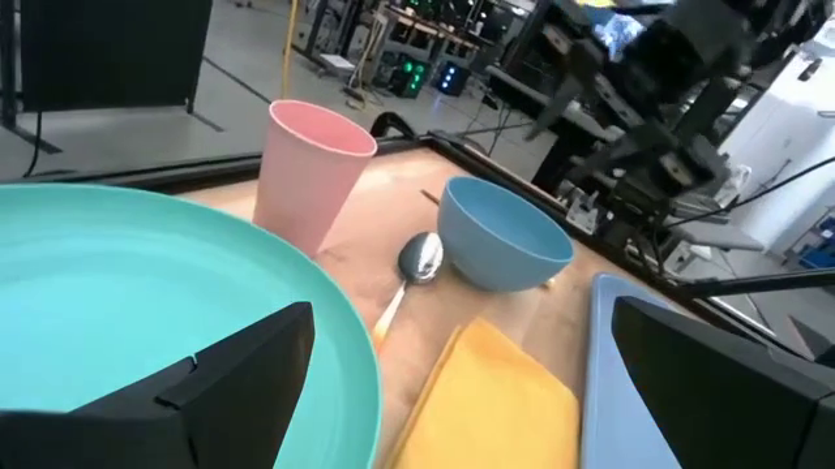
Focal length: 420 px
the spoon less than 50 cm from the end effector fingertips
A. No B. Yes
B. Yes
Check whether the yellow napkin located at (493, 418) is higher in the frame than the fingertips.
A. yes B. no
B. no
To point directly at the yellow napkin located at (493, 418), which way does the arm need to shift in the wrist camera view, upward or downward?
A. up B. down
B. down
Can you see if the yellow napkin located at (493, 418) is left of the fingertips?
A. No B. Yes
A. No
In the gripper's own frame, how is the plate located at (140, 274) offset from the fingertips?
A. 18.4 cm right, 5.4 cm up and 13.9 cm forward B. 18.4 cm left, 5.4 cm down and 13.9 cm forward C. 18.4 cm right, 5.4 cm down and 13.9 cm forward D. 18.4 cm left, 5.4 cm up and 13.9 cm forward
B. 18.4 cm left, 5.4 cm down and 13.9 cm forward
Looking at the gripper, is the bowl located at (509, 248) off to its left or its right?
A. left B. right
B. right
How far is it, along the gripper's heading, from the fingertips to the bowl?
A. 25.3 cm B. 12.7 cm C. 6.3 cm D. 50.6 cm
A. 25.3 cm
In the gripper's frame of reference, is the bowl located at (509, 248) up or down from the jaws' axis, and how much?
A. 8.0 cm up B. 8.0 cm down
B. 8.0 cm down
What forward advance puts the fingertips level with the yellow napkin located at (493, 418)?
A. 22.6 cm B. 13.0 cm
B. 13.0 cm
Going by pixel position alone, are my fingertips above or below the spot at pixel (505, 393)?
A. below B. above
B. above
